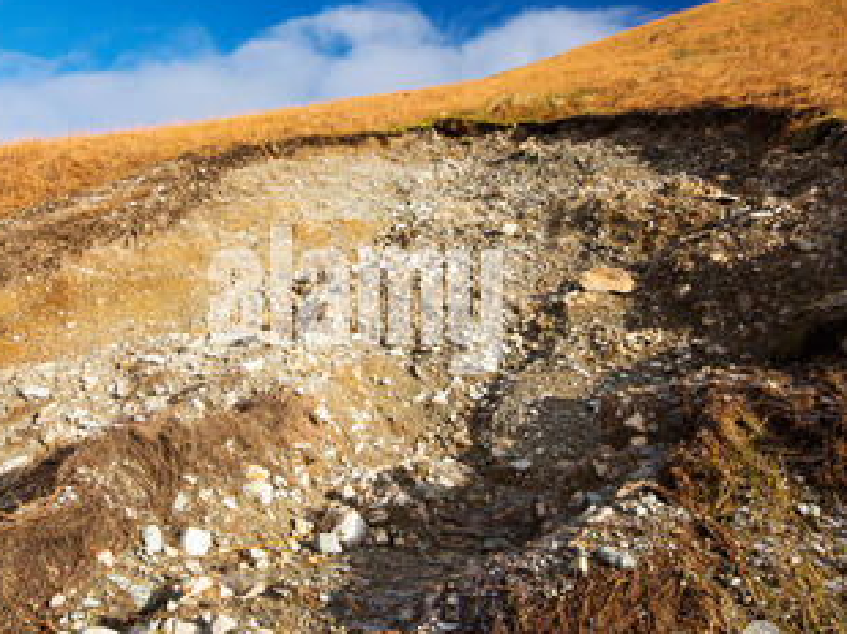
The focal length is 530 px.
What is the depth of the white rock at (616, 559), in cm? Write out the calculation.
Endpoints: (595, 552), (637, 564)
Actual size ~ 26.1 cm
Size in the image = sqrt((637 - 595)**2 + (564 - 552)**2) = 44 px
Distance = focal length * actual size / size in the image = 530 * 26.1 / 44 = 314.4 cm
